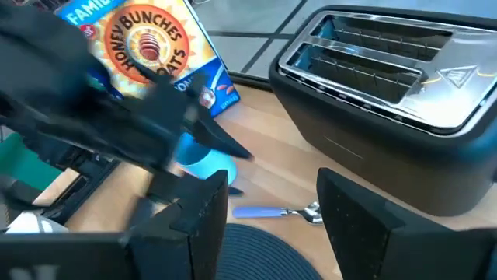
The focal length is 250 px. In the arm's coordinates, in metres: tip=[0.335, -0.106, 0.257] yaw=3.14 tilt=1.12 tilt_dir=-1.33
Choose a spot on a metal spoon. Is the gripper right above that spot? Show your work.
Metal spoon: pixel (244, 212)
Going straight down, the gripper lands: below the image
Gap right in the image ≈ -0.140 m
Gap up in the image ≈ 0.115 m
Image right, in the arm's axes = (cos(yaw), sin(yaw)) = (cos(3.14), sin(3.14)) = (-1.000, 0.002)
Image up, in the arm's axes = (-sin(yaw), cos(yaw)) = (-0.002, -1.000)
Move = gap right × image right + gap up × image up = -0.140 × (-1.000, 0.002) + 0.115 × (-0.002, -1.000) = (0.140, -0.115) m
Goal = tip + move = (0.335, -0.106) + (0.140, -0.115) = (0.475, -0.221) m
Distance to move = √(0.140² + (-0.115)²) = 0.181 m
Lined up (within 0.02 m)? 0.181 ≥ 0.02, so no
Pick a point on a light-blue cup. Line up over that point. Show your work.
Light-blue cup: pixel (200, 160)
Going straight down, the gripper lands: below the image
Gap right in the image ≈ -0.162 m
Gap up in the image ≈ 0.159 m
Image right, in the arm's axes = (cos(yaw), sin(yaw)) = (cos(3.14), sin(3.14)) = (-1.000, 0.002)
Image up, in the arm's axes = (-sin(yaw), cos(yaw)) = (-0.002, -1.000)
Move = gap right × image right + gap up × image up = -0.162 × (-1.000, 0.002) + 0.159 × (-0.002, -1.000) = (0.162, -0.159) m
Goal = tip + move = (0.335, -0.106) + (0.162, -0.159) = (0.497, -0.265) m
Distance to move = √(0.162² + (-0.159)²) = 0.227 m
Lined up already (within 0.02 m)? 0.227 ≥ 0.02, so no
